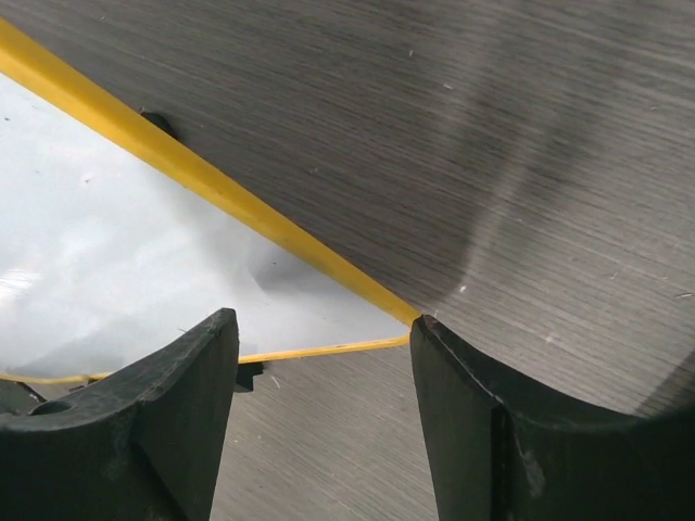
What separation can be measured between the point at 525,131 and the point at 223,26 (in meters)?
0.16

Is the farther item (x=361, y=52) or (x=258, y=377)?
(x=258, y=377)

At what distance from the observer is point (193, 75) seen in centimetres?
25.2

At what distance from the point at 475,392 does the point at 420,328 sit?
1.88 inches

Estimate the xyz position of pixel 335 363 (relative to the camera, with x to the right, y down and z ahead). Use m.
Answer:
(-0.007, 0.059, 0.269)

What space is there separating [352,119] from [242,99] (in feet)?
0.21

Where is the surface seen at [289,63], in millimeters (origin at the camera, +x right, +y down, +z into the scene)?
(-28, -95, 227)

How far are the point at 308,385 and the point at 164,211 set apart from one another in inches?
7.39

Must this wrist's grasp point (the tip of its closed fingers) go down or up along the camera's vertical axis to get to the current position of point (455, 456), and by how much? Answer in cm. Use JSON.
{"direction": "down", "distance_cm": 2.1}

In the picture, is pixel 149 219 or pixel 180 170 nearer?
pixel 180 170

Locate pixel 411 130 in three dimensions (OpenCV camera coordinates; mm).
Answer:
(28, -58, 212)

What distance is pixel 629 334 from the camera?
20.0 centimetres

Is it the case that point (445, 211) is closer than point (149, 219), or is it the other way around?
point (149, 219)

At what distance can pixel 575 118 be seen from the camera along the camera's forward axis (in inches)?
7.25

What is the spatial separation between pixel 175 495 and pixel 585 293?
179 mm

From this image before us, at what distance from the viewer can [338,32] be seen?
21.2 centimetres

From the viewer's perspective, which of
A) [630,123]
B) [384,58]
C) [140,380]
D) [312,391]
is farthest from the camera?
[312,391]

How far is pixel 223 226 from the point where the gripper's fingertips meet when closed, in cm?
4.6

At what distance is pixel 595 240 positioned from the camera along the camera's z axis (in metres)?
0.19

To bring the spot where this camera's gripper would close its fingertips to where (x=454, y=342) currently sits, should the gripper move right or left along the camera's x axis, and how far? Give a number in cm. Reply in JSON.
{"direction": "right", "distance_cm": 3.4}

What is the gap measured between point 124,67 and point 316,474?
278 mm

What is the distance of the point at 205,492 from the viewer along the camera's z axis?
0.11m

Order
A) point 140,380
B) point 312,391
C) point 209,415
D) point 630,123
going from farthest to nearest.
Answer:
point 312,391 > point 630,123 > point 209,415 > point 140,380

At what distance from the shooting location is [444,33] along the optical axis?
194 mm

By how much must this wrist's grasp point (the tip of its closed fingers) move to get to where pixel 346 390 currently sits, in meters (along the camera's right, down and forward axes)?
(0.007, 0.055, 0.123)

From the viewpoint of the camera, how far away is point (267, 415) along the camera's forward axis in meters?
0.31

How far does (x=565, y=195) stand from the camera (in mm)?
194
